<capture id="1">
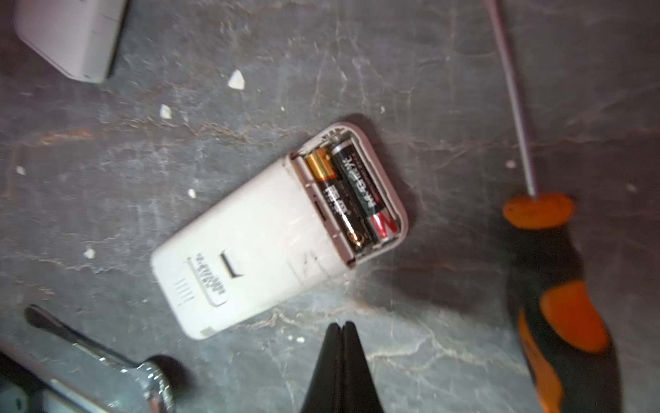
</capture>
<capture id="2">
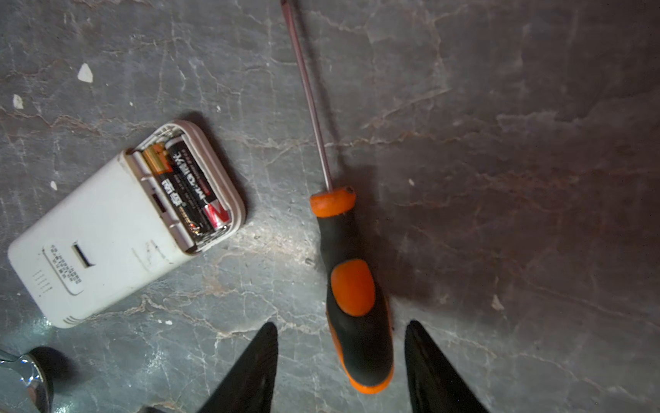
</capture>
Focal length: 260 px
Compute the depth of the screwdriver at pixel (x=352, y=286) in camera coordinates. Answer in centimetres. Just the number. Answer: 10.1
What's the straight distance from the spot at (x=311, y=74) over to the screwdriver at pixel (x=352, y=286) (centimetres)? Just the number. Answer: 8.2
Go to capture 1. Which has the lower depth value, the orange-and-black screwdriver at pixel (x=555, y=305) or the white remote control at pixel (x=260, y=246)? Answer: orange-and-black screwdriver
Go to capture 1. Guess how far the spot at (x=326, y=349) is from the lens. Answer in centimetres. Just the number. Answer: 8.2
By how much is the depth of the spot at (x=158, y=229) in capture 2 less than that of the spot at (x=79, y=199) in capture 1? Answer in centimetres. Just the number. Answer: 5.7
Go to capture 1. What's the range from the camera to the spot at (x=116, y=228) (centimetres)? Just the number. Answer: 17.2
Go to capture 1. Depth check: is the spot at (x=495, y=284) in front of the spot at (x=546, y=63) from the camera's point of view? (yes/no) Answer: No
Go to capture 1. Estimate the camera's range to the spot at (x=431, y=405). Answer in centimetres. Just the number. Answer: 12.6
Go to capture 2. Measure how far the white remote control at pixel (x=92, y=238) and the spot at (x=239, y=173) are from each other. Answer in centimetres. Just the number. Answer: 7.8
